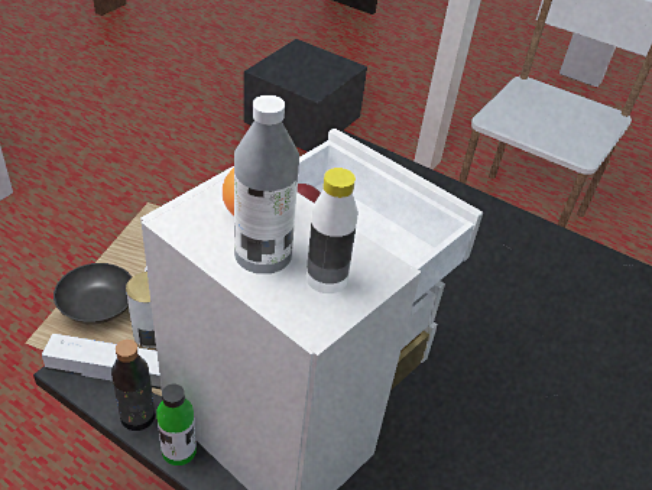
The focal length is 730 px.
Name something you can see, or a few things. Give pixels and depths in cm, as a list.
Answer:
- bowl [93, 292]: 125.2 cm
- bottle [333, 233]: 72.0 cm

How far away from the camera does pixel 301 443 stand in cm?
82.9

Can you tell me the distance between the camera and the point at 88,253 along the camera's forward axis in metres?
2.56

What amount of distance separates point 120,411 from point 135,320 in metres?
0.16

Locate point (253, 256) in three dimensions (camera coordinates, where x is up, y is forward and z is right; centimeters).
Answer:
(-1.3, 77.4, -7.7)

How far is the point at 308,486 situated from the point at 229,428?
0.13 meters

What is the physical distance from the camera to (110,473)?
1941mm

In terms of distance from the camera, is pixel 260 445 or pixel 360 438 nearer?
pixel 260 445

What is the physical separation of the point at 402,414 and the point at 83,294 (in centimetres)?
58.5

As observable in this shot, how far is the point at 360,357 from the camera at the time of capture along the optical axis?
2.666ft

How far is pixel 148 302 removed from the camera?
3.603 ft

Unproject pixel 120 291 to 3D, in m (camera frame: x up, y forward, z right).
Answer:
(-0.081, 1.255, -0.361)

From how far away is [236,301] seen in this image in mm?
769

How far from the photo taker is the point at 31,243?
8.423ft

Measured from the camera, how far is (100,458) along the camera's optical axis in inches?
77.55

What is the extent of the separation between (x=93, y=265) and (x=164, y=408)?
1.331 feet
